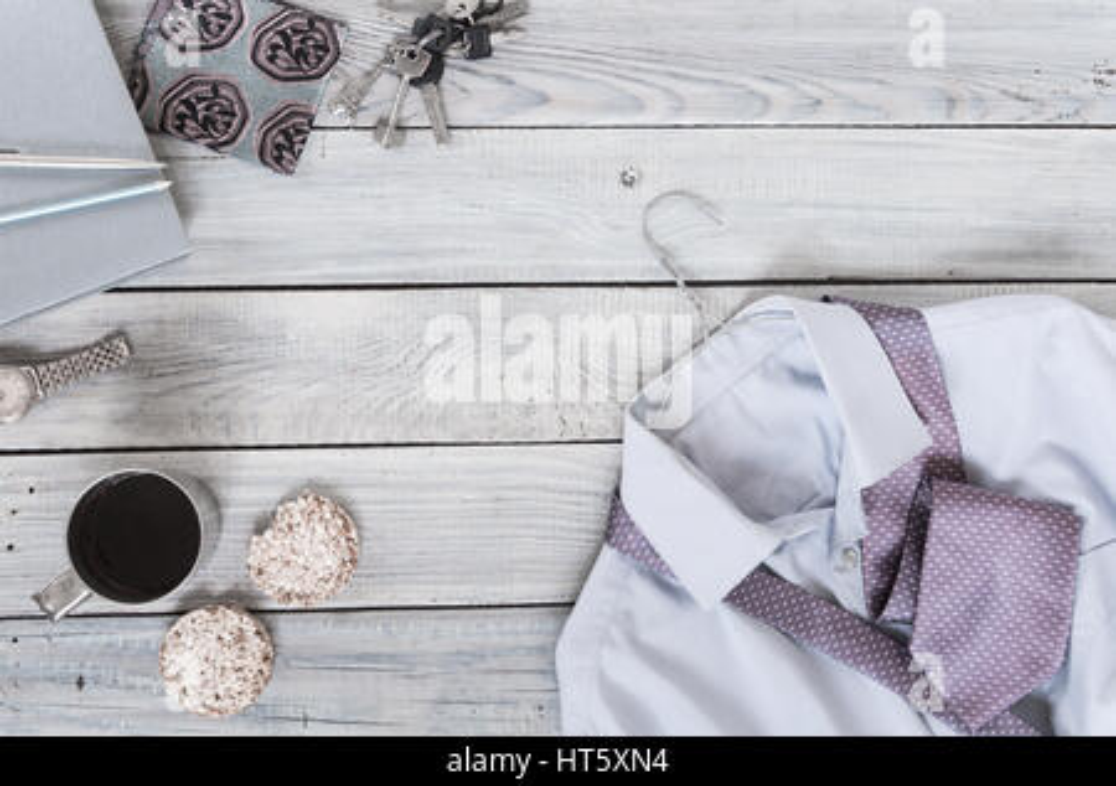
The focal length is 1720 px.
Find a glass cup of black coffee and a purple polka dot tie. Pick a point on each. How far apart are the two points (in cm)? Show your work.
Glass cup of black coffee: pixel (130, 541), depth ≈ 89.4 cm
Purple polka dot tie: pixel (931, 571), depth ≈ 91.2 cm
Gap in the image plane ≈ 42.1 cm
Depth gap = 91.2 − 89.4 = 1.8 cm
Distance = √(gap in the image plane² + depth gap²) = √(42.1² + 1.8²) = 42.1 cm
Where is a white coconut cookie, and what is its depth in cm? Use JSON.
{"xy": [217, 660], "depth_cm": 91.8}
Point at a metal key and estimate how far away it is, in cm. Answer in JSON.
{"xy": [405, 73], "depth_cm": 94.5}
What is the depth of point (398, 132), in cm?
95.9
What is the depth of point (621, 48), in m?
0.968
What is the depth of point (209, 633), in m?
0.921
